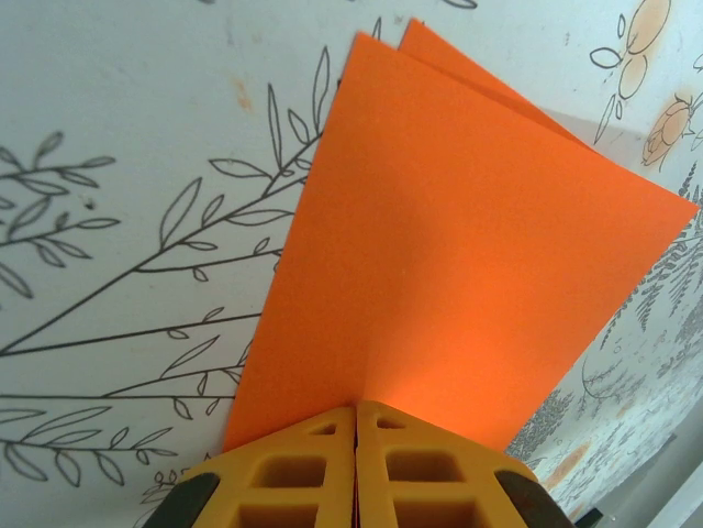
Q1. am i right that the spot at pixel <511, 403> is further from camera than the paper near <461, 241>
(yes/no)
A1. Yes

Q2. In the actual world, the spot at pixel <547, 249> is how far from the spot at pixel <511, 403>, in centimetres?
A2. About 5 cm apart.

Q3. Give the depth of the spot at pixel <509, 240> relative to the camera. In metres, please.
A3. Looks like 0.08 m.

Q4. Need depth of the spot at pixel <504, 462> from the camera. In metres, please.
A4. 0.07 m from the camera.

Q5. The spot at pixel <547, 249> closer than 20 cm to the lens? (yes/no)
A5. Yes

